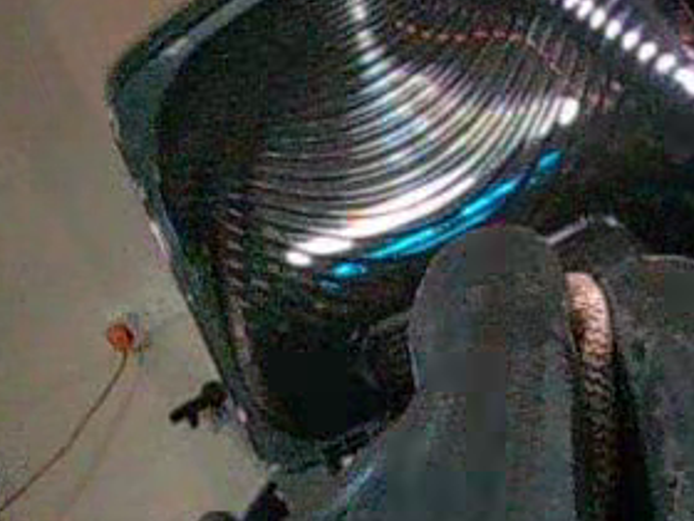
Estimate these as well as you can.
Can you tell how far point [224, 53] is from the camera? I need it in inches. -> I'd say 34in.
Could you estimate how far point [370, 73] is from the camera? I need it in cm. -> Depth: 78cm.
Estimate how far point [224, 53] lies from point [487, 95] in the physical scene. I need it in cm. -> 24cm
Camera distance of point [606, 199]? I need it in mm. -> Looks like 683mm.
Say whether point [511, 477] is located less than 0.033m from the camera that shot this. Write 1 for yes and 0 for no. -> 0
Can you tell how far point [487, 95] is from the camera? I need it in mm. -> It's roughly 737mm from the lens.
